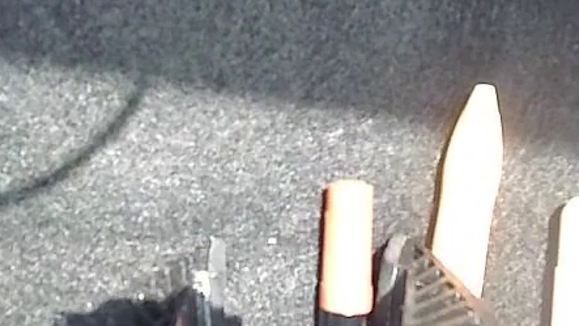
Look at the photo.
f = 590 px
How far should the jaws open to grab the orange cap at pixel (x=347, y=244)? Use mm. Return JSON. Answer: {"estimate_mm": 10}
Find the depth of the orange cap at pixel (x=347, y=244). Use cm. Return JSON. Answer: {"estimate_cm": 11.6}
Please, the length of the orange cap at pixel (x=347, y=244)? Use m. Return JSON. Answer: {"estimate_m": 0.028}
